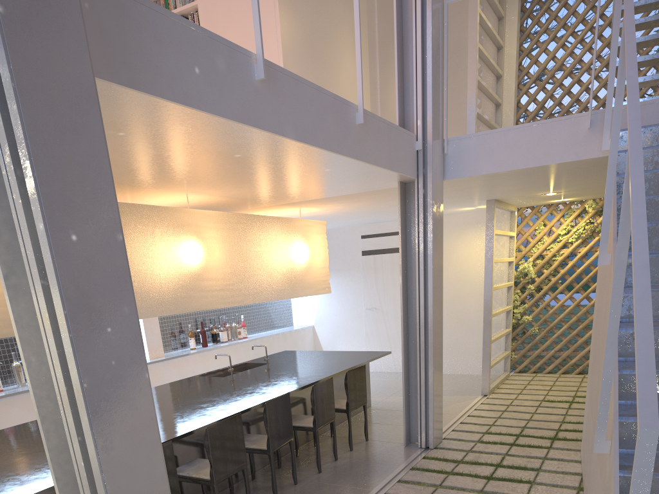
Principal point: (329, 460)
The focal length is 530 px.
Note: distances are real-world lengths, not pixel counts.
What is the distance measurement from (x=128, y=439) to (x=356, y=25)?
1.57m

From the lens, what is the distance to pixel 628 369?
1.30 meters

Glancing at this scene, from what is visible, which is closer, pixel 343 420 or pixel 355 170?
pixel 355 170

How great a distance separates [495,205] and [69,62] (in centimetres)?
298

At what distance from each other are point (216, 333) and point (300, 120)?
258 centimetres

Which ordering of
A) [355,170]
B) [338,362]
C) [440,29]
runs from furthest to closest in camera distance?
[338,362] → [440,29] → [355,170]

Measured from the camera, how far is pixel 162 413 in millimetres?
2185

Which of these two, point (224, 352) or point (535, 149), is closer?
point (535, 149)

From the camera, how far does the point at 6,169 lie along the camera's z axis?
2.73 feet

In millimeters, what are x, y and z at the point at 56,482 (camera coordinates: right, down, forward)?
(-541, 45, 1049)

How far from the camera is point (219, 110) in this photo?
122cm

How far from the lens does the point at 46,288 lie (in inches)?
34.7

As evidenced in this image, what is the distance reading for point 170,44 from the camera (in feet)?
3.55

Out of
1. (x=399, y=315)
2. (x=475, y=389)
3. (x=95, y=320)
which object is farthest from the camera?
(x=399, y=315)

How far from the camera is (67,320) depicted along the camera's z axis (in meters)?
0.88

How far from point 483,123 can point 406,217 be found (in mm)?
1612

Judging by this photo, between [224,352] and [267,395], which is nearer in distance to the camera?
[267,395]

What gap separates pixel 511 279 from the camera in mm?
3963

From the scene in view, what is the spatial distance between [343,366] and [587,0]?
9.66 feet

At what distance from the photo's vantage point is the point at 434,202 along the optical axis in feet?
7.53

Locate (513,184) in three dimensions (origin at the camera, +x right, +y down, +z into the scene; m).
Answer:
(0.92, -1.39, 2.66)

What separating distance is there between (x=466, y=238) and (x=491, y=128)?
73cm

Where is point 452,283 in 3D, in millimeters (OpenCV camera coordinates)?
(982, -1401, 4217)
